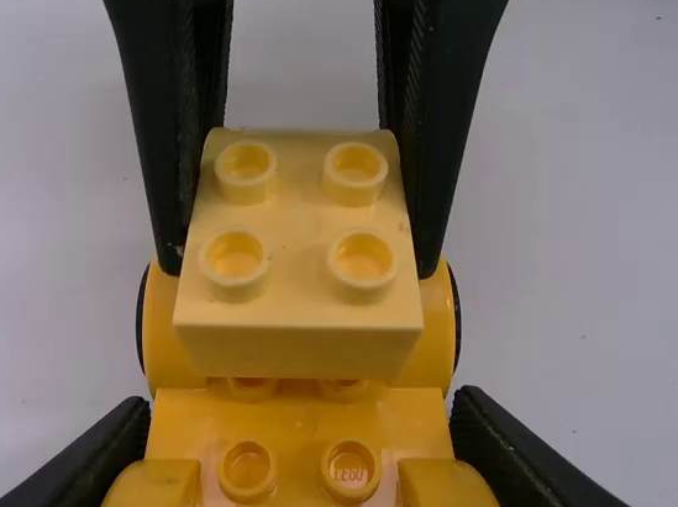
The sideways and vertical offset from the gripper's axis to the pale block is 0mm to the right and 43mm up.
